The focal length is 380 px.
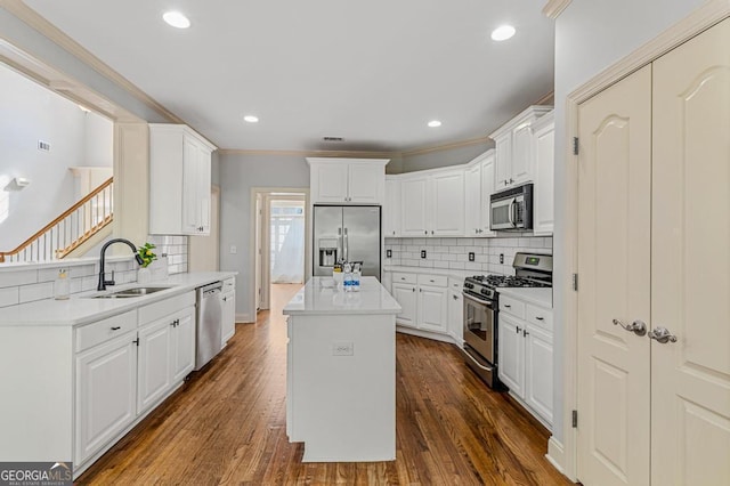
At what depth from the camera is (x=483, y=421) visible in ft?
9.00

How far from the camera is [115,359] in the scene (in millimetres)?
2316

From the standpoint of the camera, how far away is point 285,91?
355 centimetres

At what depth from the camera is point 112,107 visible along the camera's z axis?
130 inches

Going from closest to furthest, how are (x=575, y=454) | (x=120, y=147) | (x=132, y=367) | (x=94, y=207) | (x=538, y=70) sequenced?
(x=575, y=454) → (x=132, y=367) → (x=538, y=70) → (x=120, y=147) → (x=94, y=207)

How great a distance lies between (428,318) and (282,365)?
1981 mm

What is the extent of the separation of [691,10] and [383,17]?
5.09ft

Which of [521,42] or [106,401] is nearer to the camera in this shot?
[106,401]

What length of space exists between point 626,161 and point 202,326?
143 inches

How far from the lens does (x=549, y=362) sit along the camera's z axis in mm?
2529

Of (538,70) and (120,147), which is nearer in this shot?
(538,70)

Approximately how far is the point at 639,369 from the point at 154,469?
2528 mm

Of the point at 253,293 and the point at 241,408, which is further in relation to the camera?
the point at 253,293

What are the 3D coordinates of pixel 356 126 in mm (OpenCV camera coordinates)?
(-103, -1412, 4602)

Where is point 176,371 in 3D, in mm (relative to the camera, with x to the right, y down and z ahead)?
(-1589, 1080, 3209)

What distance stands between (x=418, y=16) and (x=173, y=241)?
3590 millimetres

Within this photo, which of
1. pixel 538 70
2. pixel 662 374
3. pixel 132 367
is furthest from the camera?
pixel 538 70

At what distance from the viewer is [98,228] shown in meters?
4.79

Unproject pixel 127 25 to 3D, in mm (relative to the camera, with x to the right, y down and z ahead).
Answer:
(-1534, -1402, 2459)

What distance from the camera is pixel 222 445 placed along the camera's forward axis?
241cm

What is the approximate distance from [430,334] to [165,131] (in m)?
3.88

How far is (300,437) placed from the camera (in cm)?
222

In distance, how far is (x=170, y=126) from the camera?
375 centimetres
